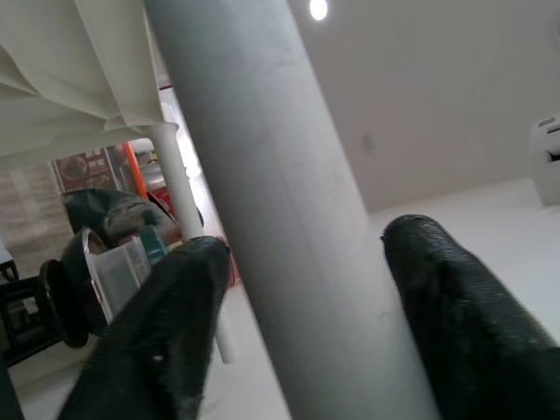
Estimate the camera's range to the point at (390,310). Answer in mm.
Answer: about 74 mm
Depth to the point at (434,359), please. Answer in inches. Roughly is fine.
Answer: about 3 in
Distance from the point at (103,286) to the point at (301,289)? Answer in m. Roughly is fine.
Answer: about 1.00 m
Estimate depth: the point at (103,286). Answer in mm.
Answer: about 949 mm
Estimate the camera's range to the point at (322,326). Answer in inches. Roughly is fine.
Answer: about 3 in
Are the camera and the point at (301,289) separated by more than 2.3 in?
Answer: yes
